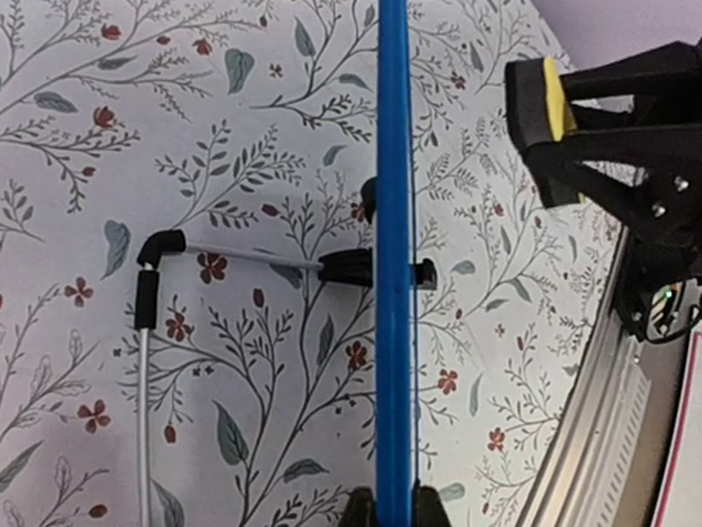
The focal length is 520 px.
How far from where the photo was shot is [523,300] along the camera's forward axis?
1.308 ft

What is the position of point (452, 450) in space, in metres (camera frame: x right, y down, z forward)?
(0.063, 0.121, 0.317)

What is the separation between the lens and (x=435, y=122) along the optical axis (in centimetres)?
38.6

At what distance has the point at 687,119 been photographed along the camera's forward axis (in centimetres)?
19.3

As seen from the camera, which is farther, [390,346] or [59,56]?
[59,56]

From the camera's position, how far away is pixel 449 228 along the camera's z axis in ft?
1.20

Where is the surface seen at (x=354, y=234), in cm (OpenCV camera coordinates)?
(0.2, -1.8, 31.4)

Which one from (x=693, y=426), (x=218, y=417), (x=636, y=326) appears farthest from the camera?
(x=693, y=426)

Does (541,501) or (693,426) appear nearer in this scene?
(541,501)

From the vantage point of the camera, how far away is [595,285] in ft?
1.57

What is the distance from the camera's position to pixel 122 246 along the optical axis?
9.05 inches

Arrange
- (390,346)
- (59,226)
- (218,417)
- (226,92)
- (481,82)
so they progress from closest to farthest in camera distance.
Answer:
(390,346)
(59,226)
(218,417)
(226,92)
(481,82)

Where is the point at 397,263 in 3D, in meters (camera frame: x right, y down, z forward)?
(0.008, 0.000, 0.086)

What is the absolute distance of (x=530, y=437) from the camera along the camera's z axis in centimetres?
36.5

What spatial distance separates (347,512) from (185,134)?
227 millimetres

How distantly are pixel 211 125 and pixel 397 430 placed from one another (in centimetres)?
23.5

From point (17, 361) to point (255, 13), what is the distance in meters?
0.25

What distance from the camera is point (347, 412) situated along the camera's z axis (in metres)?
0.28

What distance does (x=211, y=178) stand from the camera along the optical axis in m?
0.27

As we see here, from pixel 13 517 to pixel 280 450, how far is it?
134 millimetres

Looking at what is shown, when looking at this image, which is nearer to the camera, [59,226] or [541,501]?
[59,226]

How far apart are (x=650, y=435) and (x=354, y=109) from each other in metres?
0.46

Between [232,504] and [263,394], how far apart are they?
5.8 cm
